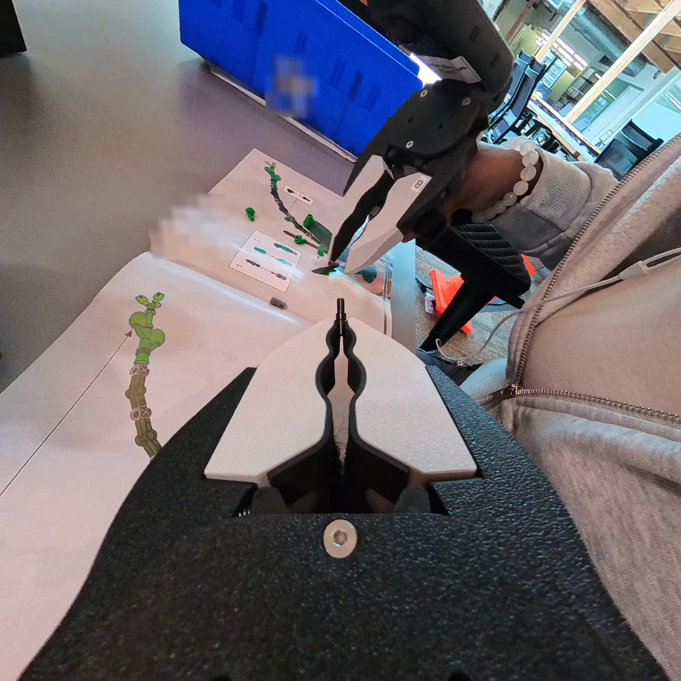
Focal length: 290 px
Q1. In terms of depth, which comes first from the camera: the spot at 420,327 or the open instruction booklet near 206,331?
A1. The open instruction booklet near 206,331.

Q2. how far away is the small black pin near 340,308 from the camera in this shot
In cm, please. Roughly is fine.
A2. 14 cm.

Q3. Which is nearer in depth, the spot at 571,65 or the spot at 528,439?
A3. The spot at 528,439.

